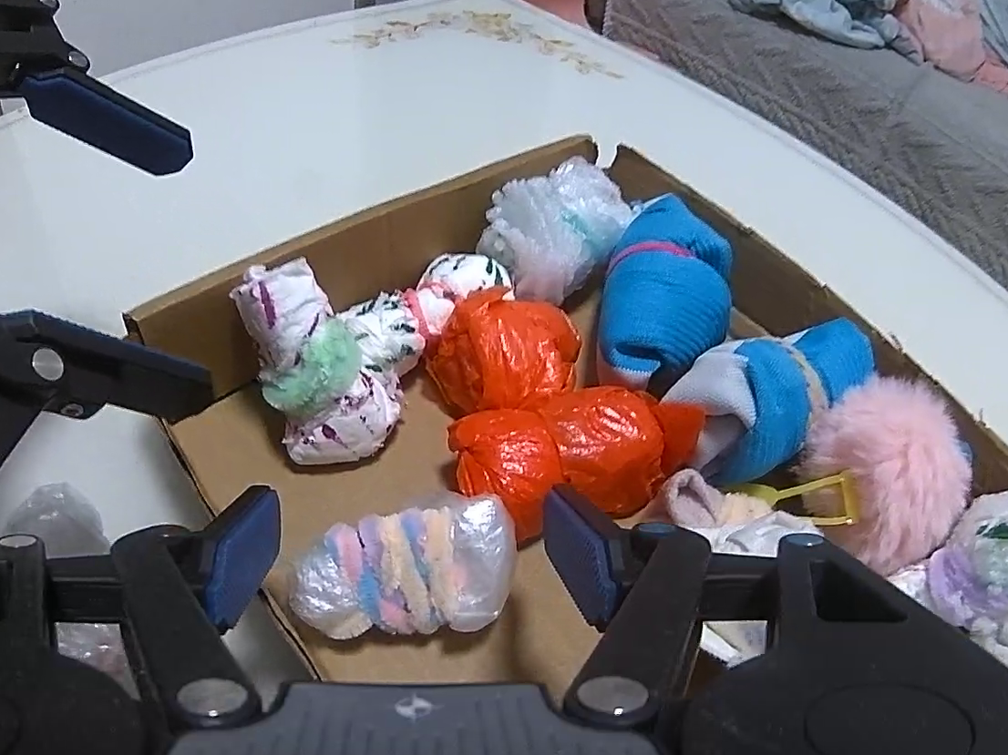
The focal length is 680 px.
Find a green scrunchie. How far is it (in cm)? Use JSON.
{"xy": [316, 378], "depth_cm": 20.3}
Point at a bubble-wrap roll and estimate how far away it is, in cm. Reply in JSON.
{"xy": [553, 230], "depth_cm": 24.4}
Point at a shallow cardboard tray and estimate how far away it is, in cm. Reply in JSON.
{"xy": [374, 253], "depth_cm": 25.2}
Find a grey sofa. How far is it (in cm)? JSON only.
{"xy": [871, 112], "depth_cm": 84.6}
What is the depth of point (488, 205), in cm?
27.6
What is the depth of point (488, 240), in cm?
25.9
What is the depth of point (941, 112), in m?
0.78
